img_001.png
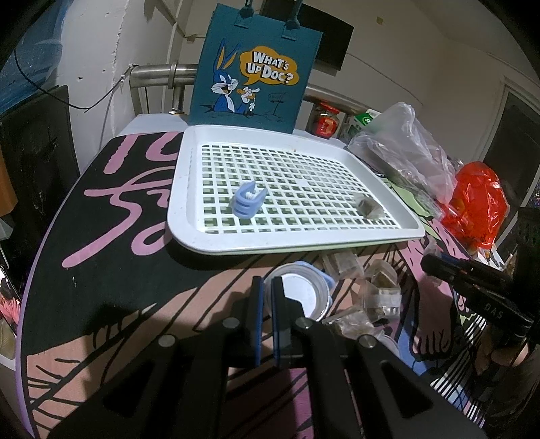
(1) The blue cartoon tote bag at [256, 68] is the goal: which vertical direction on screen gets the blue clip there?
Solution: up
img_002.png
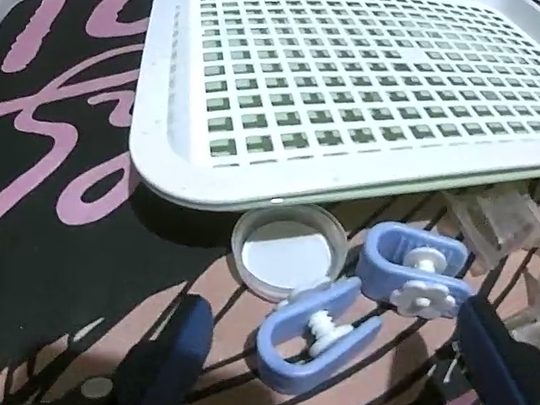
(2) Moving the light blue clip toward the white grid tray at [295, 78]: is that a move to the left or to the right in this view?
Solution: left
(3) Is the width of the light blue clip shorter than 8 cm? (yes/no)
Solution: Yes
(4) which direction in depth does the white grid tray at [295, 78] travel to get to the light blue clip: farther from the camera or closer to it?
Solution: closer
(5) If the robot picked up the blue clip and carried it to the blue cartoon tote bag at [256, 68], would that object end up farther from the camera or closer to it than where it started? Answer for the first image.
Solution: farther
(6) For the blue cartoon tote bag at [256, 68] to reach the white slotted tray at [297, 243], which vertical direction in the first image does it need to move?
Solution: down
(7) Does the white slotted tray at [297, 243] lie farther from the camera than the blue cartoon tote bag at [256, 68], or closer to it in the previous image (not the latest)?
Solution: closer
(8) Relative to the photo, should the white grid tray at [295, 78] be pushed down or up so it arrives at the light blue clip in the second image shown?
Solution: down
